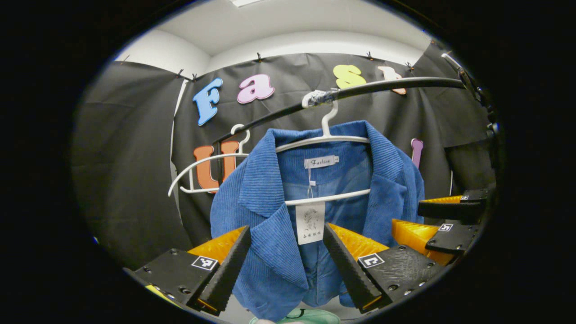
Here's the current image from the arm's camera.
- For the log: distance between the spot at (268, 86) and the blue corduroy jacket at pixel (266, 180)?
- 713 mm.
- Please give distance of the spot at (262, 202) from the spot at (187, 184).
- 759 mm.
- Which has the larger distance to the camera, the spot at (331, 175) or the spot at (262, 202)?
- The spot at (331, 175).
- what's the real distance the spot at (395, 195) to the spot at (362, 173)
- 68 mm.
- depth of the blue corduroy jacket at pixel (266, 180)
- 164 mm.
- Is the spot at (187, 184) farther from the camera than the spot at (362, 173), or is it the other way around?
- The spot at (187, 184).
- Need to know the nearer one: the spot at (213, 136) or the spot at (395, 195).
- The spot at (395, 195).
